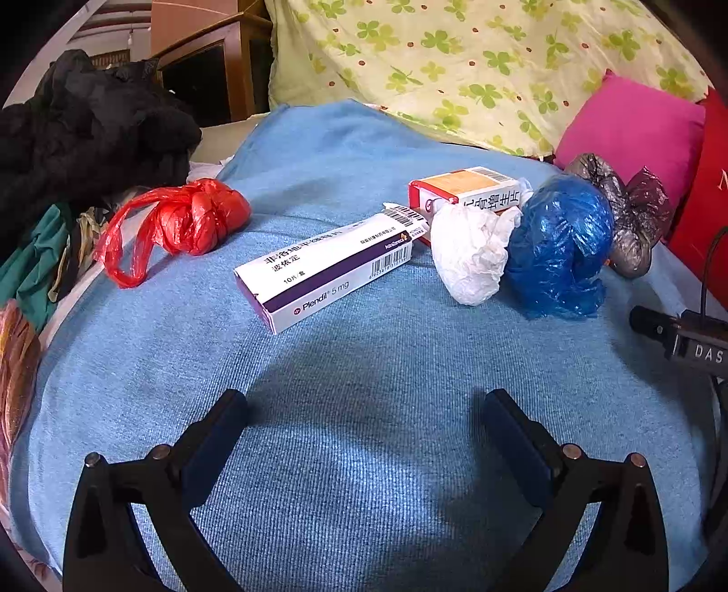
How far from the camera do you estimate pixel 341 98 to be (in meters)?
0.683

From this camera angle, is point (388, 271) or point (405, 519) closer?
point (405, 519)

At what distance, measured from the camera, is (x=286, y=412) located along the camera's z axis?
0.344ft

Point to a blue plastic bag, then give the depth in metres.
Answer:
(559, 246), 0.113 metres

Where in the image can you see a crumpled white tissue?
(469,255)

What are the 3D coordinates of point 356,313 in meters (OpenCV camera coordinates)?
(-0.004, 0.000, 0.146)

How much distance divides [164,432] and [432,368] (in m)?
0.127

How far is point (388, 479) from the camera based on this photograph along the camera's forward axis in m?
0.086

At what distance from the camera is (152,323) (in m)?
0.140

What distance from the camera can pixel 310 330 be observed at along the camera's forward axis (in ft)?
0.443

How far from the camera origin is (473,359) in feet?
0.404

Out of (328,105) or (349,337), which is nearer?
(349,337)

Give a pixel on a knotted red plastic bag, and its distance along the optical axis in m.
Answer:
[191,223], 0.165 m

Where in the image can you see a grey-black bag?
(628, 214)

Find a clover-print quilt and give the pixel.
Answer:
(478, 68)

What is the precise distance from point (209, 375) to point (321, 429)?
2.40 inches

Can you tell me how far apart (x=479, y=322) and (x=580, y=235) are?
0.249ft

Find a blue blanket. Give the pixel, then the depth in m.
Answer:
(364, 356), 0.125 m

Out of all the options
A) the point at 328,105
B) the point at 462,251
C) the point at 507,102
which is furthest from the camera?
the point at 507,102

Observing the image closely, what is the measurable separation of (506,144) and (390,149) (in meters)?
0.431

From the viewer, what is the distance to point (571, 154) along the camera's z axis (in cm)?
40.8

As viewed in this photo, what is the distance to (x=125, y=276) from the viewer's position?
15.8 centimetres

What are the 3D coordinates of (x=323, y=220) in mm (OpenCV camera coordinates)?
(-33, -76, 218)
